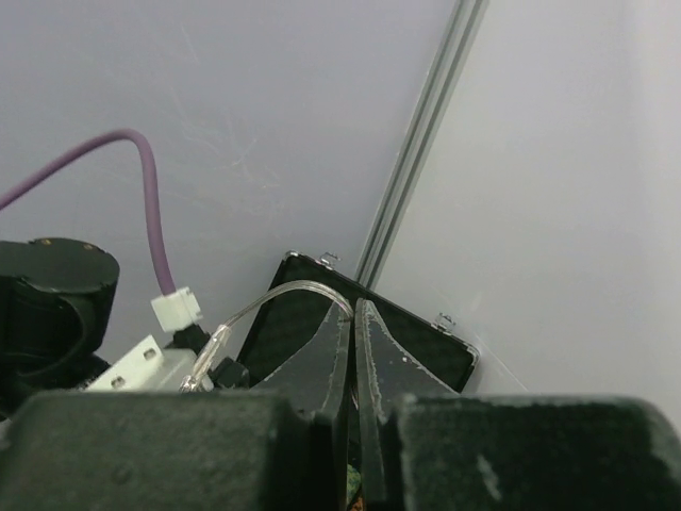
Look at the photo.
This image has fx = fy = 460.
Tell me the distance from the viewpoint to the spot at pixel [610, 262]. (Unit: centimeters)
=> Close to 44.2cm.
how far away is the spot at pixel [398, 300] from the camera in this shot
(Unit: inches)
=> It's about 28.9in away.
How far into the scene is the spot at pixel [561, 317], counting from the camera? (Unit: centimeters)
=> About 48.8cm.
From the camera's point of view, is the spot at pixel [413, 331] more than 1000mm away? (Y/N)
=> N.
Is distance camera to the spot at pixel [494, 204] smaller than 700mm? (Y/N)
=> Y.
